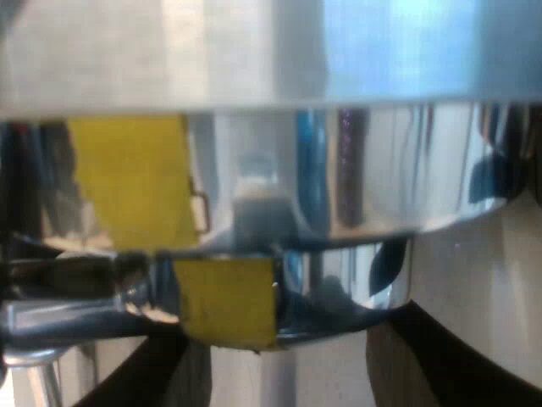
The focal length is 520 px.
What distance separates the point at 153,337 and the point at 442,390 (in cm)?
5.2

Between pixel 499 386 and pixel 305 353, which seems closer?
pixel 499 386

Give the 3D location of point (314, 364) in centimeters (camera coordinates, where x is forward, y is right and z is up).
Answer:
(16.8, 1.2, -4.9)

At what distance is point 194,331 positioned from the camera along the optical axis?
0.279 ft

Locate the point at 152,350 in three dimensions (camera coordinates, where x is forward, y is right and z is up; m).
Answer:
(0.092, -0.022, -0.024)

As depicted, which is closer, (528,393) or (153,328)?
(528,393)

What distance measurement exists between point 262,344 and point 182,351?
0.061 feet

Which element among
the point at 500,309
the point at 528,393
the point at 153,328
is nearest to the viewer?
the point at 528,393

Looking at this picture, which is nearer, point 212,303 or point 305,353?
point 212,303

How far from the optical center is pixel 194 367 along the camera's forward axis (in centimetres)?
10.2

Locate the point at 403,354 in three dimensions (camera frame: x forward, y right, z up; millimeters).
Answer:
(93, 22, -25)

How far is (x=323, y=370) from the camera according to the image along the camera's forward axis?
0.550 feet

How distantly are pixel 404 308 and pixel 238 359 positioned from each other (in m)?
0.083

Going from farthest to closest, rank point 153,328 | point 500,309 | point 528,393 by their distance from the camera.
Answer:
point 500,309, point 153,328, point 528,393

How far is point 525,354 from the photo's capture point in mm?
163

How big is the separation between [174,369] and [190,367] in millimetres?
11

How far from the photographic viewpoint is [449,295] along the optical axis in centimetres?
16.8

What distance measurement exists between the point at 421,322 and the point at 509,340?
85 mm

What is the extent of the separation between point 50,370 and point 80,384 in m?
0.012

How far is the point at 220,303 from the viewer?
0.268 feet

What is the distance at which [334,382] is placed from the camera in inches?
6.61

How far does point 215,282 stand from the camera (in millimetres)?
80

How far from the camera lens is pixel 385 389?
4.25 inches
